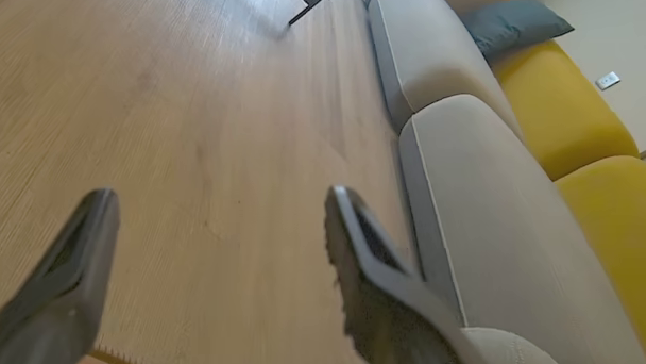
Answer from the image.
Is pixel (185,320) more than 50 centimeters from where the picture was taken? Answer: yes
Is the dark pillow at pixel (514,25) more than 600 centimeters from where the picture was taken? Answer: no
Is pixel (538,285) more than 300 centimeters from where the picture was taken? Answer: no
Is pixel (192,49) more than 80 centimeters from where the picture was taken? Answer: yes
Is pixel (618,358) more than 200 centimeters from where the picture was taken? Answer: no
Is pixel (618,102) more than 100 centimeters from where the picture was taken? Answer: yes
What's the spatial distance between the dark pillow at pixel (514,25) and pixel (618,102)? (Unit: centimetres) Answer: 59.5 centimeters
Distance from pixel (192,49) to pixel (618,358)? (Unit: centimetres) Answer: 109.0 centimeters
